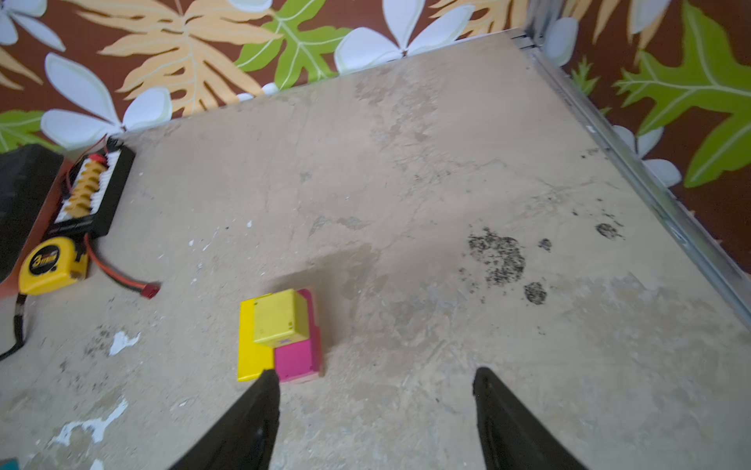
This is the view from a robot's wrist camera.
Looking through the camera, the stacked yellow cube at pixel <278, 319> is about 18.1 cm away.
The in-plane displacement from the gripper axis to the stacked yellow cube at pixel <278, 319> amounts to 6.4 cm left and 4.3 cm down.
